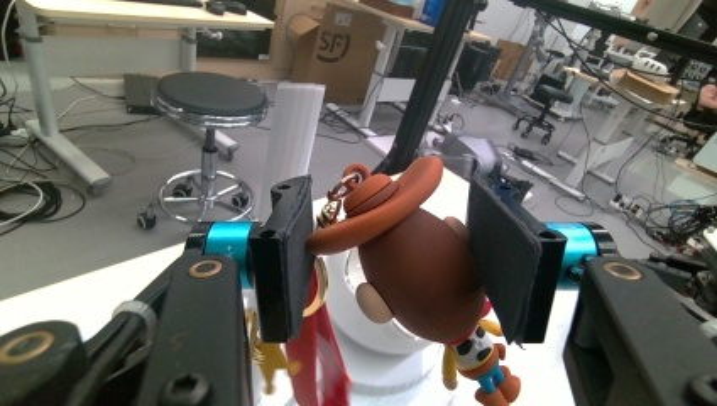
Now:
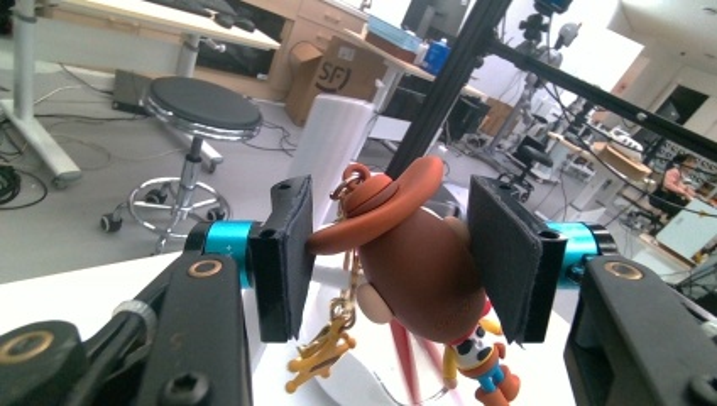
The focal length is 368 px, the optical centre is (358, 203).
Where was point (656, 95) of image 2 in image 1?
[686, 5]
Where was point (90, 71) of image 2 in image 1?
[100, 80]
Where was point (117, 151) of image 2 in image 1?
[139, 153]
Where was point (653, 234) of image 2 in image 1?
[690, 157]
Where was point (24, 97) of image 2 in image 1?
[47, 115]
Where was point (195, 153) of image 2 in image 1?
[210, 143]
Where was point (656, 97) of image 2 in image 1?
[686, 7]
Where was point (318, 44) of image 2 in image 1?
[314, 14]
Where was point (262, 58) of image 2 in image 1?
[261, 38]
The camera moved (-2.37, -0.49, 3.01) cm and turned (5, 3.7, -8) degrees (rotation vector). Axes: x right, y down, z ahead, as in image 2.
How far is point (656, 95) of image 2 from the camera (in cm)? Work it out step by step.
Match in image 1: (686, 5)
Lens distortion: small
Corrected for the turn = (686, 5) rotated by (-5, -3.7, 8) degrees = (655, 95)
Shift in x = 655 − 656 = -1 px, too small to triangulate
Depth by eye ≈ 459.3 cm
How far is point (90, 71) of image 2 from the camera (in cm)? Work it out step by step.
Match in image 1: (100, 80)
Lens distortion: small
Corrected for the turn = (100, 80) rotated by (-5, -3.7, 8) degrees = (90, 73)
Shift in y = 73 − 71 = 2 px, too small to triangulate
Depth by eye ≈ 197.8 cm
